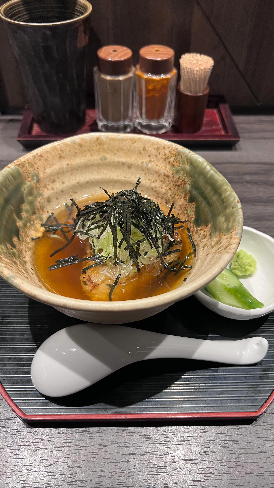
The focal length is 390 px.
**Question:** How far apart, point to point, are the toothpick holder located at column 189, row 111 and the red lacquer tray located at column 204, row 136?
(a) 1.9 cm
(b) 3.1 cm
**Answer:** b

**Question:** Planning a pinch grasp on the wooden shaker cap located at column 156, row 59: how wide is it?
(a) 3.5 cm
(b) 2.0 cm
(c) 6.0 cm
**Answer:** a

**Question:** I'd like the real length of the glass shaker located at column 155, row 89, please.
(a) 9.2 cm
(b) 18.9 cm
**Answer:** a

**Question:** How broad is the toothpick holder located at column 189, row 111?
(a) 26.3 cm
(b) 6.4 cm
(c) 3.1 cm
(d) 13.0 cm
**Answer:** c

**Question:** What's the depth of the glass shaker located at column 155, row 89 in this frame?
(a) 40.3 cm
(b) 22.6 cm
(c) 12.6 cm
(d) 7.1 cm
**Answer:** a

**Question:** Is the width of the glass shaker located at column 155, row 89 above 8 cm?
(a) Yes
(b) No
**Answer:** b

